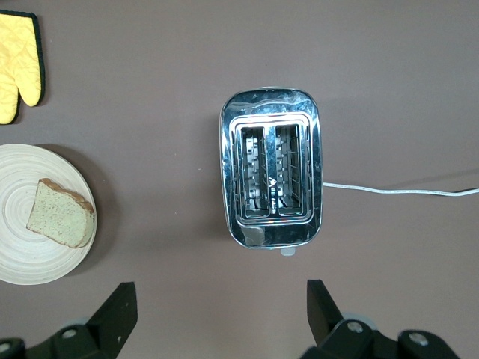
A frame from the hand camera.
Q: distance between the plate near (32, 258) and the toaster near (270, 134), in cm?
Approx. 59.2 cm

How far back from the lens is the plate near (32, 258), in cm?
Approx. 63.2 cm

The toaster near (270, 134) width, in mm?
Approx. 155 mm

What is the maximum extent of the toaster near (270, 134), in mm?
Approx. 247 mm

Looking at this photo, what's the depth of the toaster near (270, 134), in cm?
Approx. 43.6 cm

